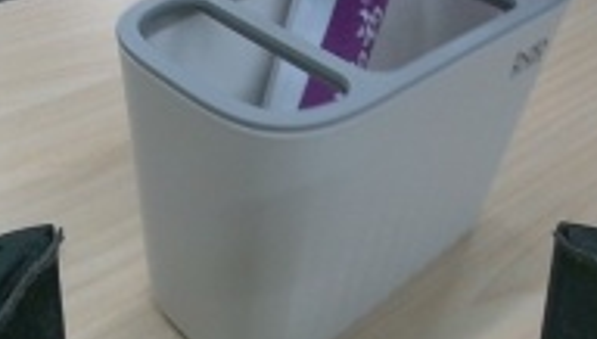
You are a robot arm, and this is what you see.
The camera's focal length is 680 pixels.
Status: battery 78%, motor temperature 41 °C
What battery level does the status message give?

The battery level is 78%.

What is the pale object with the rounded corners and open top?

It is a holder with openings in its top for keeping things upright.

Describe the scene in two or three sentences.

A whitish holder with a grey-blue rim stands on a light wood-grain surface. A white and purple item is tucked inside it. Dark gripper fingers show at the lower left and lower right edges of the photo.

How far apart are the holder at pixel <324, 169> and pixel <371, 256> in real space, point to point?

0.064m

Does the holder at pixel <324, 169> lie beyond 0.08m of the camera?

yes

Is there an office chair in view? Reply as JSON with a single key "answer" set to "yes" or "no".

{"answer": "no"}

